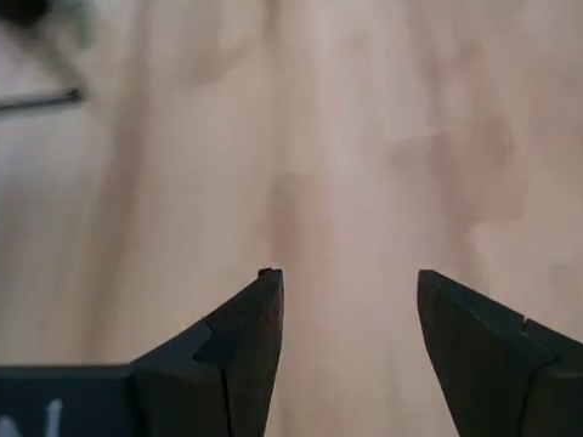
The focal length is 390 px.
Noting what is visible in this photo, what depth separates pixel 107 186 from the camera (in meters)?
0.332

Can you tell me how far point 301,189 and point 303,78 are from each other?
0.382 feet

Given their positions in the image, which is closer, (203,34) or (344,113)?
(344,113)

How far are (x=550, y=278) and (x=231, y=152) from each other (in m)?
0.254

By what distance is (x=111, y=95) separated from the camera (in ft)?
1.243

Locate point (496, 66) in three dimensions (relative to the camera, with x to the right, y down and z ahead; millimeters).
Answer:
(179, -134, 332)

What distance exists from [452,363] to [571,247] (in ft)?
0.771

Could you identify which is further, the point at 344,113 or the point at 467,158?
the point at 344,113

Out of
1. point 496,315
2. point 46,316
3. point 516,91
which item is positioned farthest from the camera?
point 516,91

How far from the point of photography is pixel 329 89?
346 millimetres

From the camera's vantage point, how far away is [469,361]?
74 millimetres

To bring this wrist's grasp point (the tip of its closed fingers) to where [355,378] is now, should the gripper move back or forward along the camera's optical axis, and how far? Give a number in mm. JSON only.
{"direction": "forward", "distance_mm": 131}

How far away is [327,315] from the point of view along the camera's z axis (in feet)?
0.851

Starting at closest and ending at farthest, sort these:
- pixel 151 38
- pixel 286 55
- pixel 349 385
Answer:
pixel 349 385
pixel 286 55
pixel 151 38

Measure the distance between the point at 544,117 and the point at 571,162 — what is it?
4.5 cm

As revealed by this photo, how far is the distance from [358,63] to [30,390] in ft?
1.196

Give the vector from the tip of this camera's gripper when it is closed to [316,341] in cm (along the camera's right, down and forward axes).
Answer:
(-0.1, 5.9, 14.4)

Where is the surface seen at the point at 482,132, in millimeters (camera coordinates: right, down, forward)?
(153, -69, 304)

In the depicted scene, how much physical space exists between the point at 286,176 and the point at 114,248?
0.141 m

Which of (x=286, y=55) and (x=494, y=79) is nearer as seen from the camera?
(x=494, y=79)

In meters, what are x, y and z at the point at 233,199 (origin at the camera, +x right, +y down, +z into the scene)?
(-0.044, -0.015, 0.310)

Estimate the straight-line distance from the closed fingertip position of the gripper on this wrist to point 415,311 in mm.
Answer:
162

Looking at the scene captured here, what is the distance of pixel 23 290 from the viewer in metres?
0.301

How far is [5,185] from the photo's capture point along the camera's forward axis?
0.348 metres

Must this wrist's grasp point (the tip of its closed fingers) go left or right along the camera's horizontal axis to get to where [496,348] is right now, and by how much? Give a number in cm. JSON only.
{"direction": "right", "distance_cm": 1.7}

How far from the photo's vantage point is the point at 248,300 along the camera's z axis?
8.5 centimetres

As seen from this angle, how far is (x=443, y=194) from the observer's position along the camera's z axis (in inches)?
11.25
